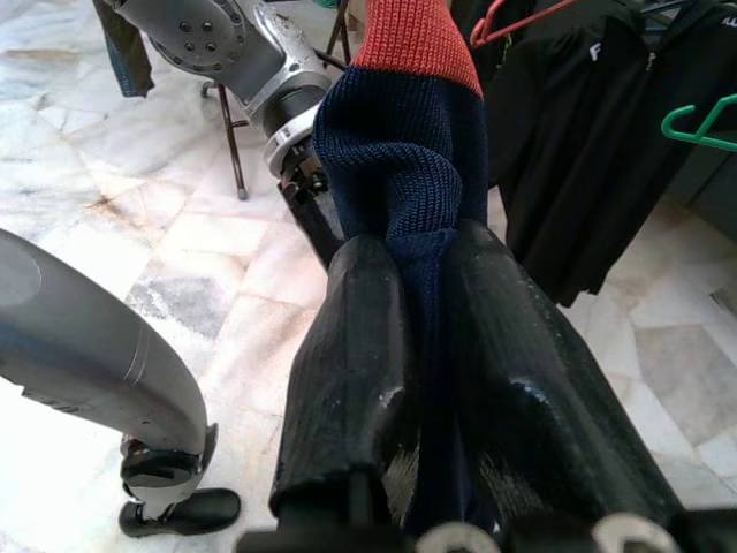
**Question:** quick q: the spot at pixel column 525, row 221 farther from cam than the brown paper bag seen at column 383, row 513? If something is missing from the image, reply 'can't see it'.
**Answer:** can't see it

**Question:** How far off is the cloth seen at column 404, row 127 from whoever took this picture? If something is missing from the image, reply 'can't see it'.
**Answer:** I'd say 8.5 centimetres.

